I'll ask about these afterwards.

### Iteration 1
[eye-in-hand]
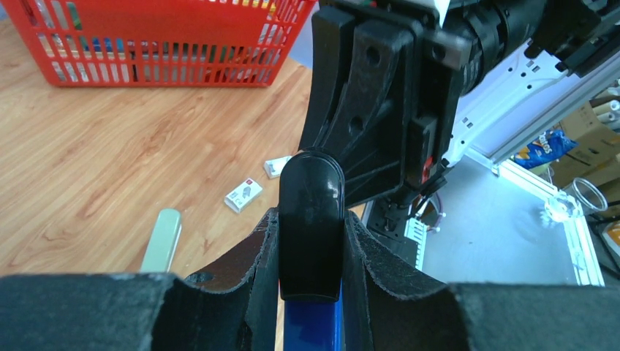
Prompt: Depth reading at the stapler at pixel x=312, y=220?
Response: 0.13 m

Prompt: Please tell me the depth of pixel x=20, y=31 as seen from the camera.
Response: 0.40 m


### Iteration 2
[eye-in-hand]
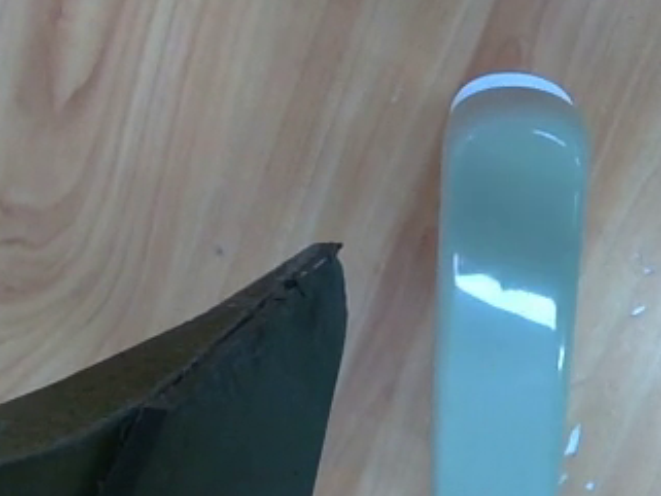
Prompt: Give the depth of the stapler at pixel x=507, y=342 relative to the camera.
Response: 0.17 m


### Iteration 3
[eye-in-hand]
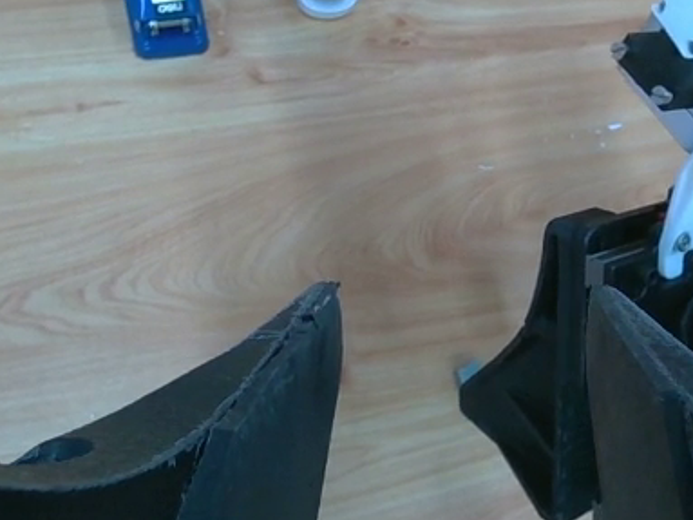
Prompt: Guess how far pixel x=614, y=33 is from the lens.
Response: 0.41 m

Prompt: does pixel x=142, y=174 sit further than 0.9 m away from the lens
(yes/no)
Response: no

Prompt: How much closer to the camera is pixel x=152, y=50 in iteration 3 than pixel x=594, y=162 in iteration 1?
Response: 1.92 m

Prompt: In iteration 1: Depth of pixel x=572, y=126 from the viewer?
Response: 2.22 m

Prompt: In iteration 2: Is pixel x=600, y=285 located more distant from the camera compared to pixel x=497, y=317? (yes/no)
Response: yes

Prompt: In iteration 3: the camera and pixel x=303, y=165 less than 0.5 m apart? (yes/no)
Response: yes

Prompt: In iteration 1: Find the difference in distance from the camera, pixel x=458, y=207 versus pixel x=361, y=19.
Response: 0.55 m

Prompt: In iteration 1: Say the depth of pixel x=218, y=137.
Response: 0.56 m

